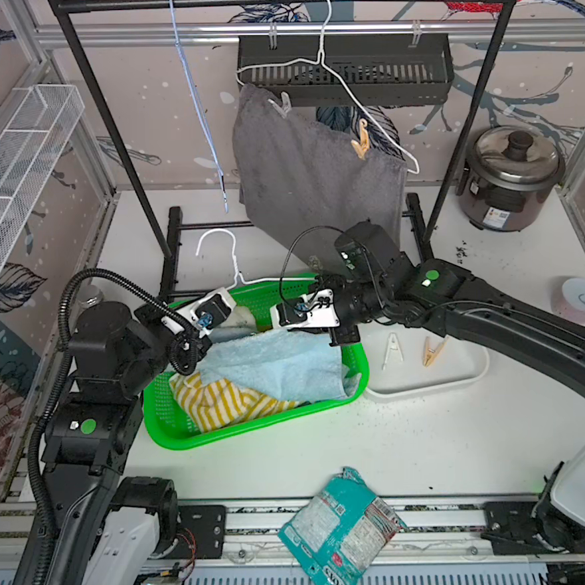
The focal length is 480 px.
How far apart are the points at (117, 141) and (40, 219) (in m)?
0.338
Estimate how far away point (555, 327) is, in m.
0.497
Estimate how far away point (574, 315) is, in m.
0.953
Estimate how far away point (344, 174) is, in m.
0.837
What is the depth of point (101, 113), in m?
0.765
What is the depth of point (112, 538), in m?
0.594
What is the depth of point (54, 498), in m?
0.463
